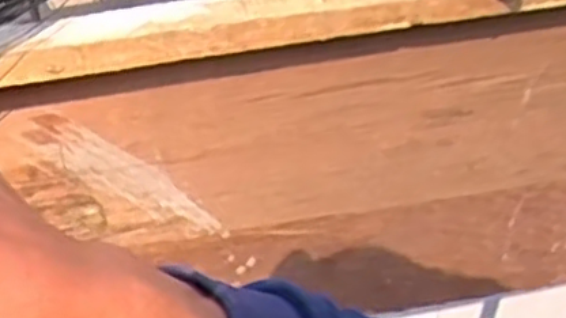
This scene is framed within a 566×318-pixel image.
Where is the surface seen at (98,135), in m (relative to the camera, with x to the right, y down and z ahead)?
(-0.114, -0.015, 0.516)

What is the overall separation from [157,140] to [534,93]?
26.5cm

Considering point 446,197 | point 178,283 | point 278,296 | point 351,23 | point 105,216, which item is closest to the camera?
point 178,283

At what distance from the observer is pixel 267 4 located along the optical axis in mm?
478

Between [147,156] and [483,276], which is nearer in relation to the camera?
[147,156]

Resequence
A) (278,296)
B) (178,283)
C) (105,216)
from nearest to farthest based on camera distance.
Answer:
(178,283), (278,296), (105,216)

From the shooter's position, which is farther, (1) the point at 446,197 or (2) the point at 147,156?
(1) the point at 446,197

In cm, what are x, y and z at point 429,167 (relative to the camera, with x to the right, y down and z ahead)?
(10.3, 0.6, 62.4)

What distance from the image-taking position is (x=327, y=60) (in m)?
0.527

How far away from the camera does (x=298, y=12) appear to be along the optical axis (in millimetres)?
475

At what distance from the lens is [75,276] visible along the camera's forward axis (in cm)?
24.7

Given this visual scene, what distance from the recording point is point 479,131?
62.0 centimetres

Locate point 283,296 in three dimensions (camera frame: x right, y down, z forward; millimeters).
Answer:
(0, 52, 324)

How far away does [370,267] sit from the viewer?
66.4 centimetres

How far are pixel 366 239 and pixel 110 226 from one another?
19.7 cm

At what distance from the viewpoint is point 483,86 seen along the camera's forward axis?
596 mm

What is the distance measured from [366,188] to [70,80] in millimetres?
237

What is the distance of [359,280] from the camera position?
66.9cm

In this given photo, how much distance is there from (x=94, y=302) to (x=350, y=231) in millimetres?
405

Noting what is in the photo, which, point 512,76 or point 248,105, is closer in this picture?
point 248,105

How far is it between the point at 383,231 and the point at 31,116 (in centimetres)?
28.1

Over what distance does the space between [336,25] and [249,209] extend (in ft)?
0.532

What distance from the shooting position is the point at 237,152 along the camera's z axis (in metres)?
0.555
